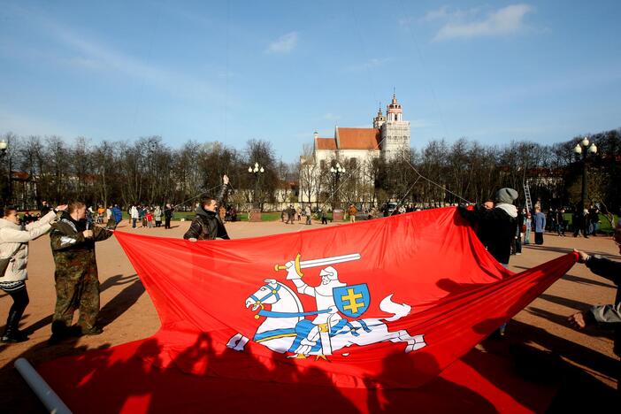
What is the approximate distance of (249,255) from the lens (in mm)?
5547

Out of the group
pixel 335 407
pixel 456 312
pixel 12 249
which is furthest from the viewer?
pixel 12 249

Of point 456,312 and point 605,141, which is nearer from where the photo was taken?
point 456,312

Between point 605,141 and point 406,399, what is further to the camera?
point 605,141

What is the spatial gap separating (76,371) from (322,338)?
10.1 feet

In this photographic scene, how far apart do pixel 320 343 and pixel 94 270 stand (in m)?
3.99

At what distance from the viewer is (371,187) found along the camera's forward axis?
49875 mm

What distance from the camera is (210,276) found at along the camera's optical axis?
17.5 feet

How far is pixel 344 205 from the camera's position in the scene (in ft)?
152

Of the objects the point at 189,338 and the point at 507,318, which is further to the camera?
the point at 189,338

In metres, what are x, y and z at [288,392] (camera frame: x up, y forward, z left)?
(-2.00, 3.82, 0.23)

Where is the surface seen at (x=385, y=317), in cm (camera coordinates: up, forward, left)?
(-155, 498, -105)

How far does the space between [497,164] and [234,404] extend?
61.2 meters

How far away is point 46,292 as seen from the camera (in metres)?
8.62

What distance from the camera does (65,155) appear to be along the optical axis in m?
56.8

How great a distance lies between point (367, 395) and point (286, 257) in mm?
2424

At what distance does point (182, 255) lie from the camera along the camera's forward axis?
212 inches

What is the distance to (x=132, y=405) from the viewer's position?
3646mm

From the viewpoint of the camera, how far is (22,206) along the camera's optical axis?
55.0m

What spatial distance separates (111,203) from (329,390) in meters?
67.0

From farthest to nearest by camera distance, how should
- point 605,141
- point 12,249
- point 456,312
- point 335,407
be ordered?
point 605,141
point 12,249
point 456,312
point 335,407

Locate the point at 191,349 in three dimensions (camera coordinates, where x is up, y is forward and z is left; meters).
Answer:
(-1.90, 4.71, 1.58)

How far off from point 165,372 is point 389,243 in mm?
3739
